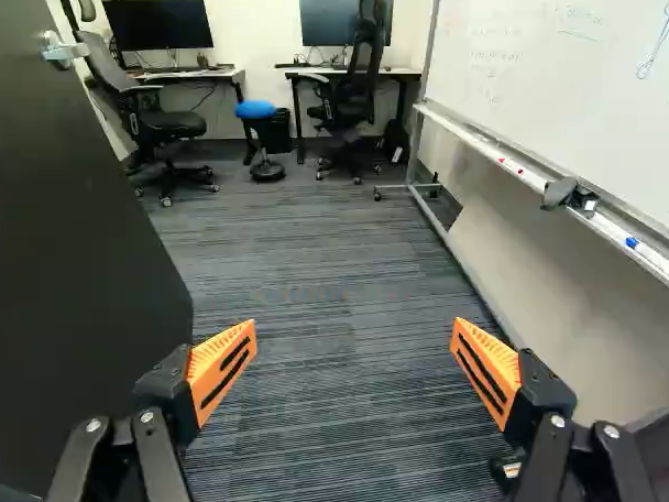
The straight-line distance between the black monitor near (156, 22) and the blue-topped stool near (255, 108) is 49.6 in.
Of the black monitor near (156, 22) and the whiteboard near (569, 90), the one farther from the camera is the black monitor.
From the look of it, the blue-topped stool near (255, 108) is 81.8 in from the camera.
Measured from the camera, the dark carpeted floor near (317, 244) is 66.0 in away.
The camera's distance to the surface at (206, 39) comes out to 96.6 in.
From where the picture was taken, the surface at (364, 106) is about 86.3 in away.
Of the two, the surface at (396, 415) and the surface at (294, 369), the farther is the surface at (294, 369).
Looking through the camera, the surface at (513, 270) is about 44.5 in away.
